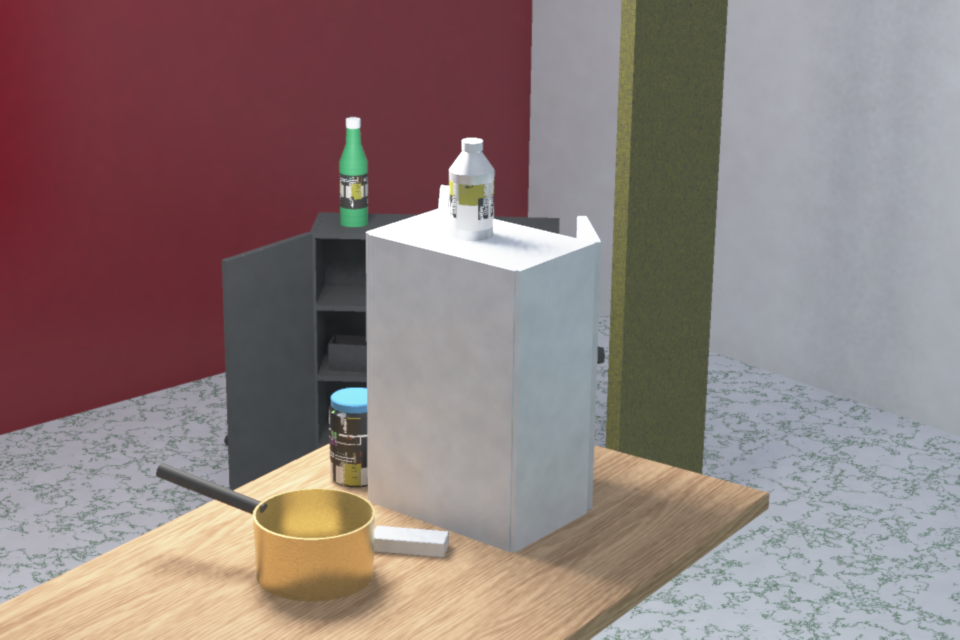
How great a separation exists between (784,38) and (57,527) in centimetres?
239.7

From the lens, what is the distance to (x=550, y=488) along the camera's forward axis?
2835 millimetres

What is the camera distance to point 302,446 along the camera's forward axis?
4.232 m

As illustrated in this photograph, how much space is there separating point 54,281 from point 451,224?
102.64 inches

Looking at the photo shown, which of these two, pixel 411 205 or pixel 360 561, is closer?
pixel 360 561

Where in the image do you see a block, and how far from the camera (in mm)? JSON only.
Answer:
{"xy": [411, 541], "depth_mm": 2778}

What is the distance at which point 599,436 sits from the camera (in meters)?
5.213

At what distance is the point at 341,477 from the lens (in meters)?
3.003

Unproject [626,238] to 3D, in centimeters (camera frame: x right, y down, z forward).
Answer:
(31.7, -17.6, 417.2)

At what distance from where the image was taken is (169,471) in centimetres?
276.3

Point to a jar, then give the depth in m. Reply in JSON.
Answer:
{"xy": [349, 437], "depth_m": 2.976}

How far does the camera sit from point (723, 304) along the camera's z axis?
18.981 feet

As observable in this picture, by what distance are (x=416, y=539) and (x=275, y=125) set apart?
2936 millimetres

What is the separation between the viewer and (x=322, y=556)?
262.3cm

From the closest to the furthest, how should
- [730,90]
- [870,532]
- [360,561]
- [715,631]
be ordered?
1. [360,561]
2. [715,631]
3. [870,532]
4. [730,90]

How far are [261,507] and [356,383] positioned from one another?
1674 millimetres

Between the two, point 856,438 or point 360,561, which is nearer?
point 360,561

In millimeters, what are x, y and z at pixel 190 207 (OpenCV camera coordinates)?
(-813, -316, 5408)

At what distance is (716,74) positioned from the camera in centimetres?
436.4
